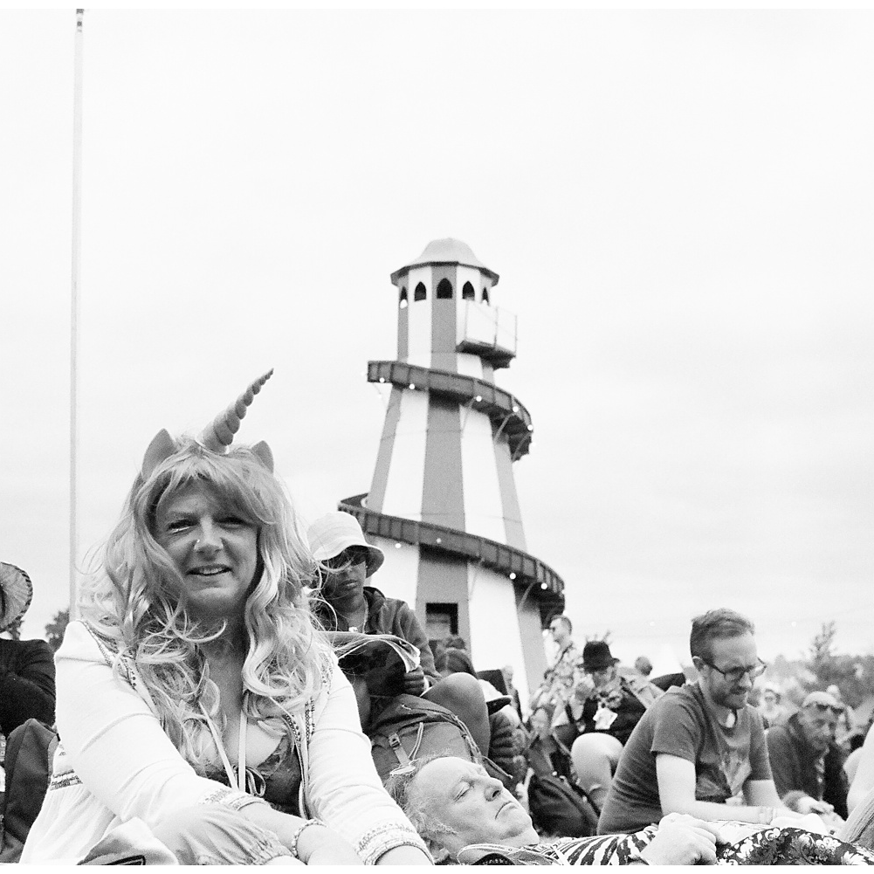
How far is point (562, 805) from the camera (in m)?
4.914
